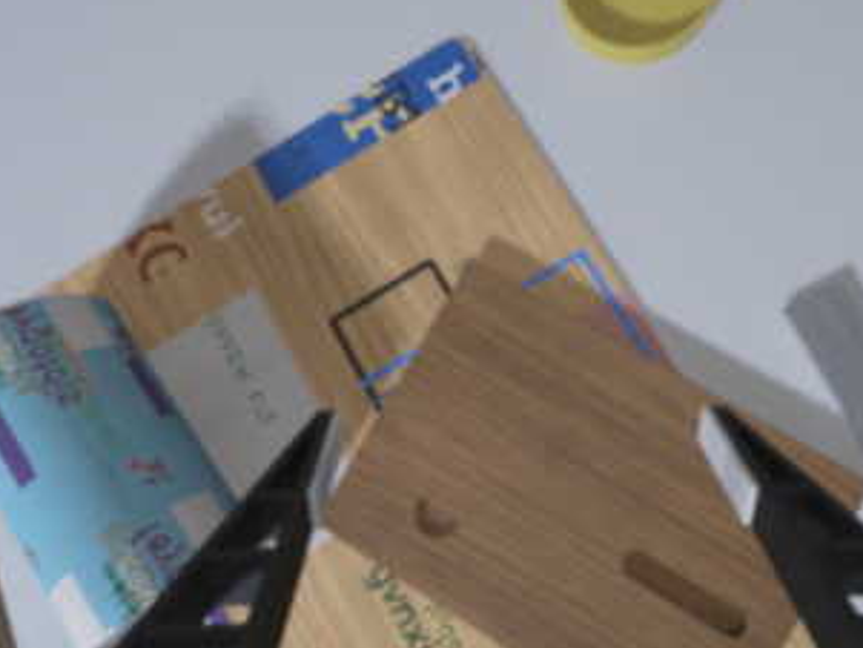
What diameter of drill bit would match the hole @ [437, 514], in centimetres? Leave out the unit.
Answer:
1.7
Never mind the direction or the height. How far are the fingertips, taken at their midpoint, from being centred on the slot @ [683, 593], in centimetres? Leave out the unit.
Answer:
8.2
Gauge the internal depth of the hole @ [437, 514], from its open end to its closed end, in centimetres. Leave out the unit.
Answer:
0.3
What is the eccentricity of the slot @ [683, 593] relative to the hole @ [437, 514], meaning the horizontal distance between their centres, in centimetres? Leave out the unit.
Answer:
9.5
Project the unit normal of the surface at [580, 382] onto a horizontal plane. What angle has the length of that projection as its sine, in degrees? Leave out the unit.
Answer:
0
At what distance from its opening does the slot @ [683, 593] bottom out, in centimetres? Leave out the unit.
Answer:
0.7
